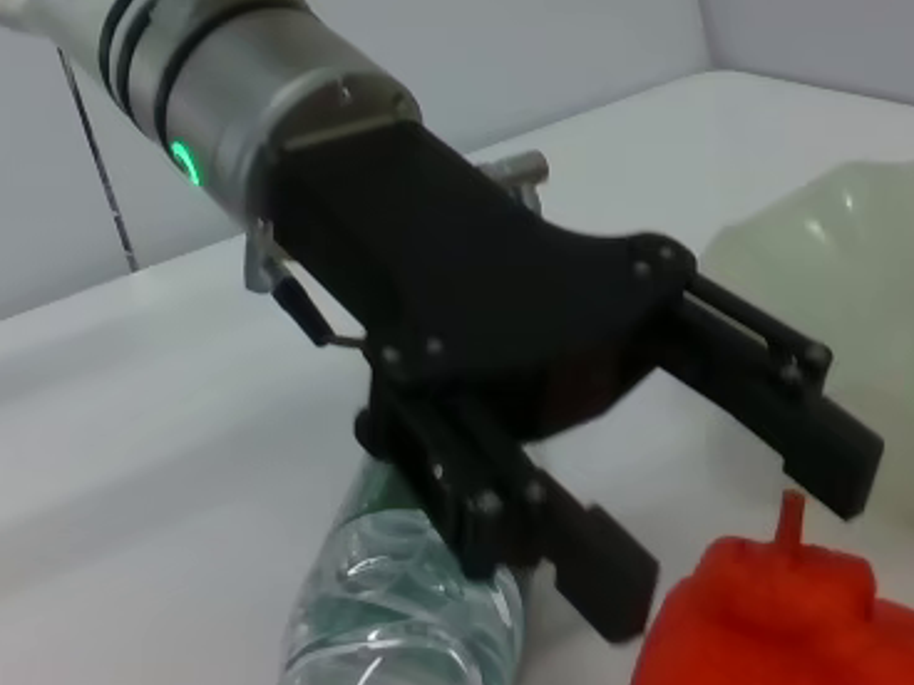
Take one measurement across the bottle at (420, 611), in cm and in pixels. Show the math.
Actual span ~ 6.0 cm
Opposite edges: (298, 597), (523, 623)
Span in the image = sqrt((523 - 298)**2 + (623 - 597)**2) = 226 px
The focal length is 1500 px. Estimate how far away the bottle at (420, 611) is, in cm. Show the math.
Distance from the camera = focal length * actual span / span in the image = 1500 * 6.0 / 226 = 39.8 cm
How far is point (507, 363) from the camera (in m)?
0.316
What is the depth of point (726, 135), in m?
0.872
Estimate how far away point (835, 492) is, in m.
0.327
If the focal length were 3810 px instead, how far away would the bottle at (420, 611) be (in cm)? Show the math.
Distance from the camera = focal length * actual span / span in the image = 3810 * 6.0 / 226 = 101.2 cm
